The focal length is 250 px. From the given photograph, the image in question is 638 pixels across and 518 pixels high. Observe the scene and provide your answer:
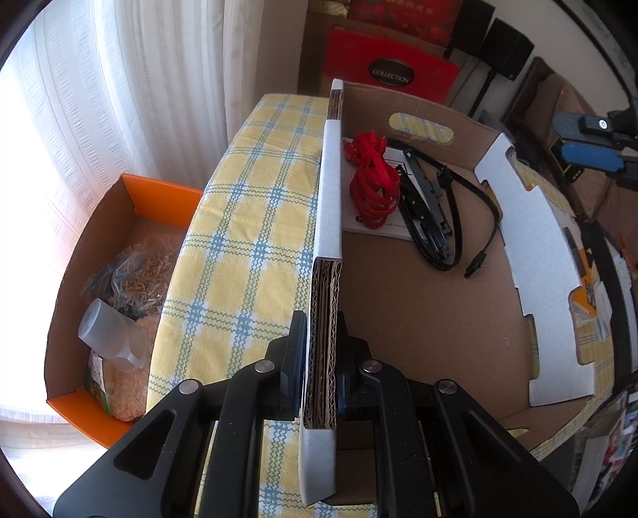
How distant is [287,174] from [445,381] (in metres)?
0.169

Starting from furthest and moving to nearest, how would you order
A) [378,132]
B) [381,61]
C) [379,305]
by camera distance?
[381,61] > [378,132] > [379,305]

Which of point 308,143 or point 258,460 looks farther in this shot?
point 308,143

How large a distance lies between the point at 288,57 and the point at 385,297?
447 mm

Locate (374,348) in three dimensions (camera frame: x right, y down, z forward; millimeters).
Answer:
(31, 49, 123)

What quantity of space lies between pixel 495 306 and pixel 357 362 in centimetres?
13.2

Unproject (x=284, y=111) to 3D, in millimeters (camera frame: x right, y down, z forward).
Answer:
(-35, -158, 232)

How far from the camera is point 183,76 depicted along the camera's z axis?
208 millimetres

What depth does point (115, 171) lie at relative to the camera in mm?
215

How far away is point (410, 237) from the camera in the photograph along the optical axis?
158mm

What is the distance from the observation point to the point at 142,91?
19.3 centimetres

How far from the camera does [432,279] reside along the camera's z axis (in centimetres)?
14.8

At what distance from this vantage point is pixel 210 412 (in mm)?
63

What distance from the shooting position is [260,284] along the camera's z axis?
139mm

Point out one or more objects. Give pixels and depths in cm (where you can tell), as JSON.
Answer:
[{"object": "red cable", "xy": [373, 187]}, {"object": "cardboard box", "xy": [419, 319], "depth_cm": 13.3}, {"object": "yellow checked cloth", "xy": [247, 223], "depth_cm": 15.7}, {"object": "white paper", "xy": [383, 227], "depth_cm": 15.9}]

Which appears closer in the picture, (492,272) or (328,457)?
(328,457)

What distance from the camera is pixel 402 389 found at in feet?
0.216

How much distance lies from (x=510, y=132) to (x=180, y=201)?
1178 millimetres
